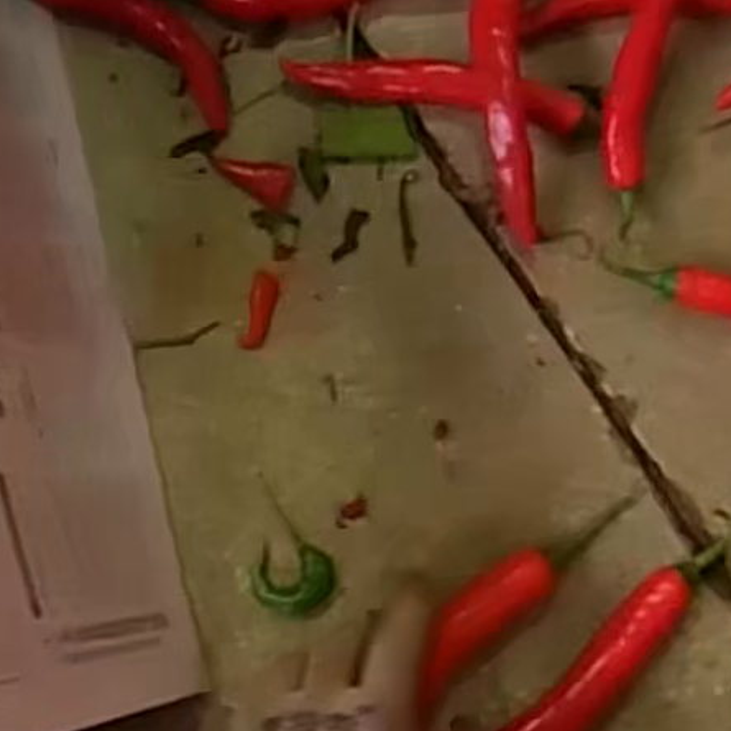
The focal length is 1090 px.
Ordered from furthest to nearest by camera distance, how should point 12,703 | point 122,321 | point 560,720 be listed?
point 122,321 > point 560,720 > point 12,703

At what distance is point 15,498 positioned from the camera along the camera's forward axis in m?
0.413

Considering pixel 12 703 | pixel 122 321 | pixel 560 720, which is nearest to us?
pixel 12 703

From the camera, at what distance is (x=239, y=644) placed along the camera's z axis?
18.83 inches

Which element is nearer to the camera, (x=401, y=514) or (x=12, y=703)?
(x=12, y=703)

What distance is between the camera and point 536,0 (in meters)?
0.522

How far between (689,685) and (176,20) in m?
0.385

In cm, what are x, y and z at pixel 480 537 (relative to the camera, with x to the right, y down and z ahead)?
(5.1, 7.6, 48.6)

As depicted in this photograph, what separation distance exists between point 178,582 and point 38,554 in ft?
0.259

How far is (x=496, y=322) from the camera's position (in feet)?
1.642

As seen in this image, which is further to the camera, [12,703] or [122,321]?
[122,321]

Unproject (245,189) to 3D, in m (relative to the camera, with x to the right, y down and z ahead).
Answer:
(-0.057, -0.084, 0.516)

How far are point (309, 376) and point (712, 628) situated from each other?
0.677 feet

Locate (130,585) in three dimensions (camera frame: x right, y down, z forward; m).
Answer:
(-0.096, 0.090, 0.450)

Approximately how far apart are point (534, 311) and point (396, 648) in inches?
6.71

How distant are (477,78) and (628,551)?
0.220 meters

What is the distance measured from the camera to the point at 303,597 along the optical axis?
1.573 feet

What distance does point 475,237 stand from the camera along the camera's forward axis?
1.667ft

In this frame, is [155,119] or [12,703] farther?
[155,119]

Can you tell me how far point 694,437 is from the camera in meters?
0.485

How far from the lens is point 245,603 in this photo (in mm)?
480

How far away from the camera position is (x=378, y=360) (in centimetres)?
50.0

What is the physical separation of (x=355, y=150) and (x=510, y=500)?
17.9 cm
